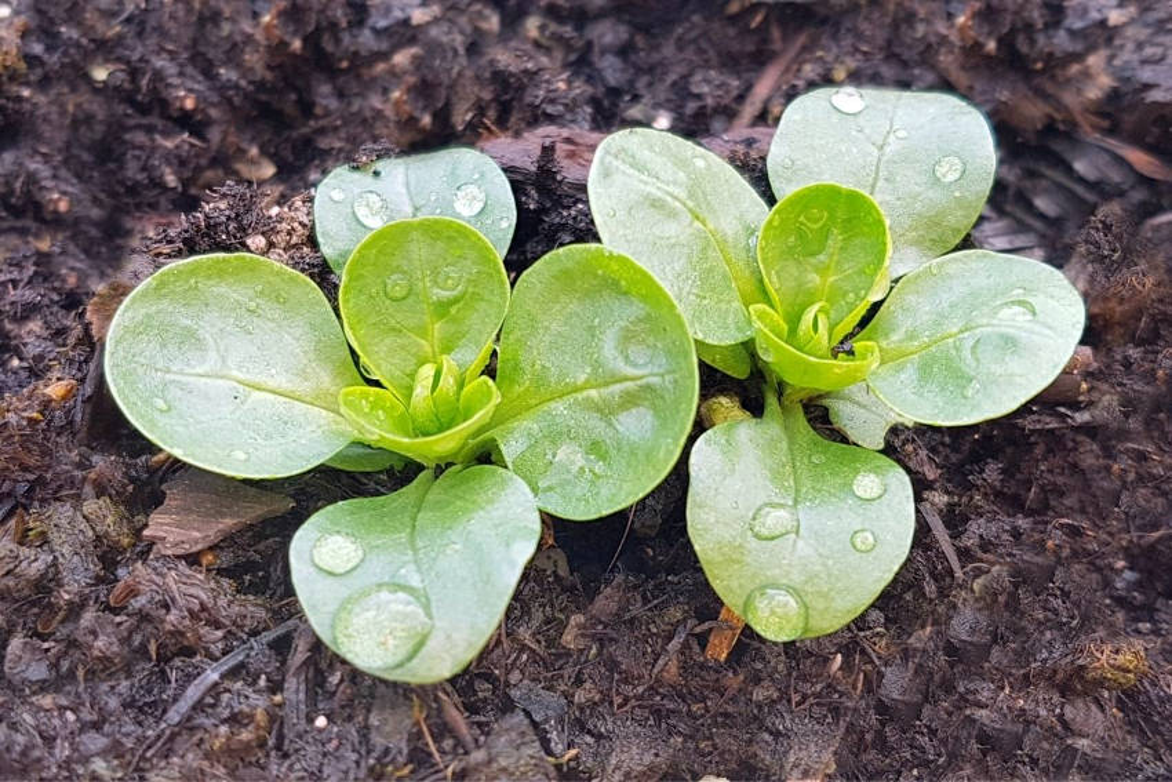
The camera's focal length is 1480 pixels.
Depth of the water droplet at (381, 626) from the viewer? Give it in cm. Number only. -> 10
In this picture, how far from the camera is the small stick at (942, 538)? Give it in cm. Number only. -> 12
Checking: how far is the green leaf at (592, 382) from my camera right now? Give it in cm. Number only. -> 11
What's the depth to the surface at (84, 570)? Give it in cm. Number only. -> 11
